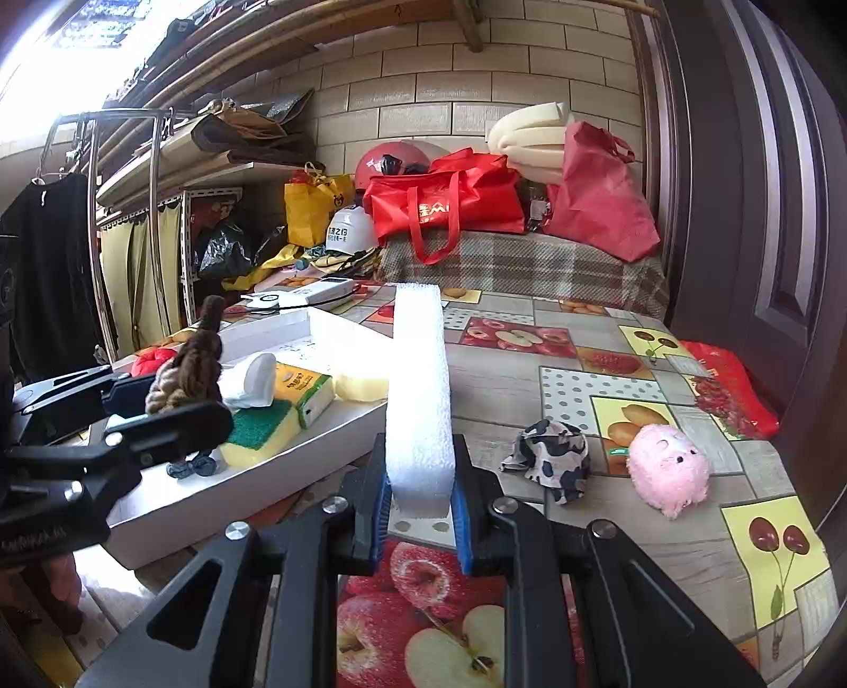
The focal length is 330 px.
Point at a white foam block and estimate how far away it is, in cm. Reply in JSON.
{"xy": [419, 431], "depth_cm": 9.3}
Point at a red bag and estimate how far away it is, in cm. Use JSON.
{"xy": [469, 189], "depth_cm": 68.1}
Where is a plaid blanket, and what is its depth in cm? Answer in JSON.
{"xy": [545, 266], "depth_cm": 70.0}
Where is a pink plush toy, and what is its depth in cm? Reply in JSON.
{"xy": [668, 469], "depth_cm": 16.2}
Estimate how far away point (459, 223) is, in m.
0.693
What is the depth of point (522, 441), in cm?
20.6
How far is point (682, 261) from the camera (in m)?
0.564
